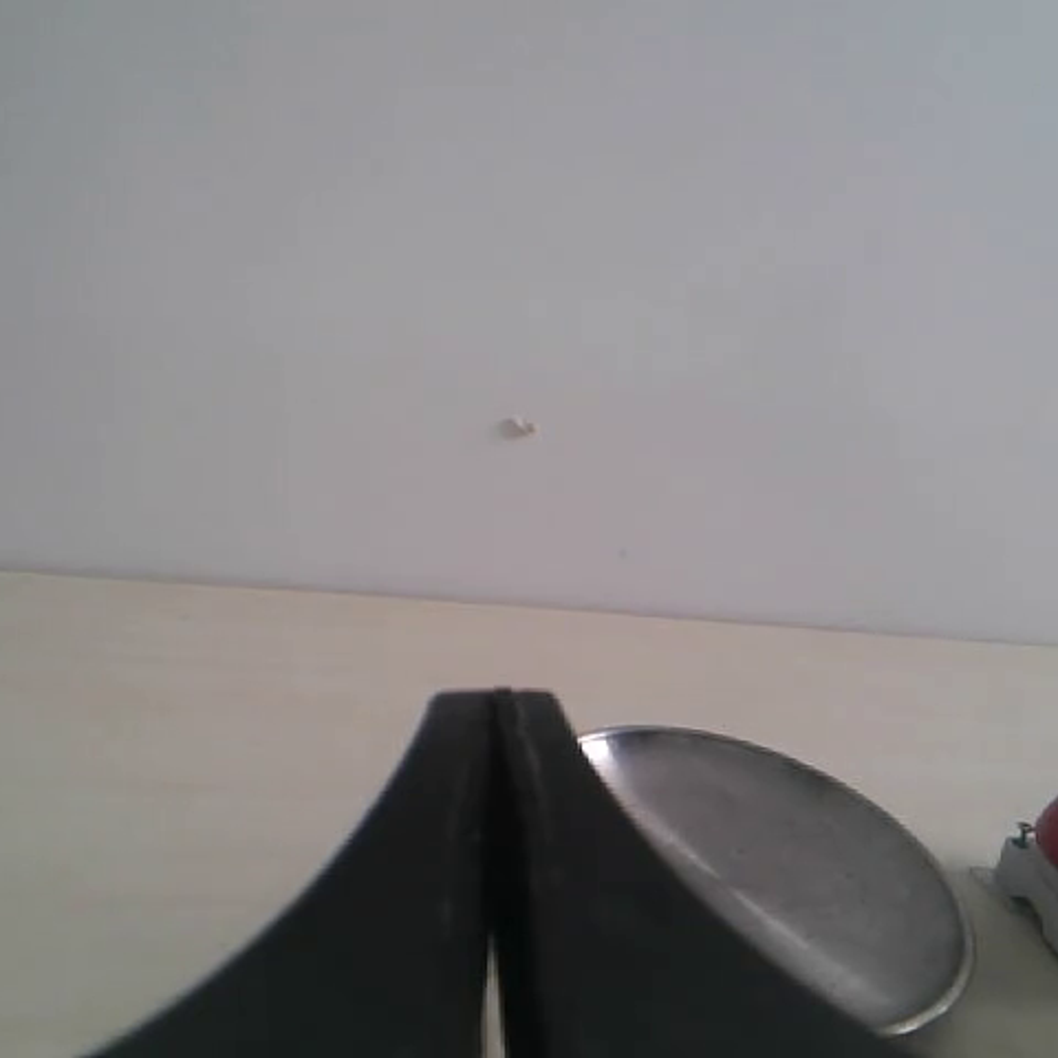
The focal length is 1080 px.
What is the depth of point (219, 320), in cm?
63.3
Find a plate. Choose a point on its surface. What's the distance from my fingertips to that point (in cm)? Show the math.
Where the fingertips would meet: pixel (504, 768), depth ~ 12.0 cm
Plate: pixel (810, 869), depth ~ 50.6 cm
Forward = object depth - fingertip depth = 50.6 - 12.0 = 38.6 cm
Right of the fingertips ~ 14.7 cm
Down from the fingertips ~ 14.9 cm
Straight-line distance = sqrt(forward**2 + right**2 + down**2) = sqrt(38.6**2 + 14.7**2 + 14.9**2) = 43.9 cm
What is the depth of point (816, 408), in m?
0.708
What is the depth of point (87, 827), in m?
0.461
